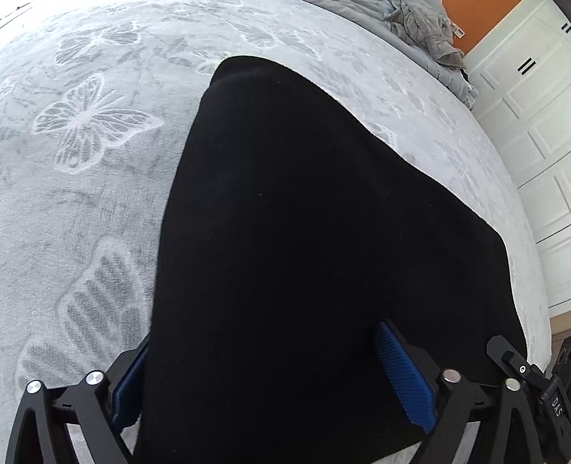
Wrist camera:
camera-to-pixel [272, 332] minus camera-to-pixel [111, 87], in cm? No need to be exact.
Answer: -6 centimetres
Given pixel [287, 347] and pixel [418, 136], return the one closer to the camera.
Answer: pixel [287, 347]
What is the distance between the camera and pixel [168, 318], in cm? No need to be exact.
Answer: 8 centimetres
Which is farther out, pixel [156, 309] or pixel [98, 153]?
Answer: pixel [98, 153]
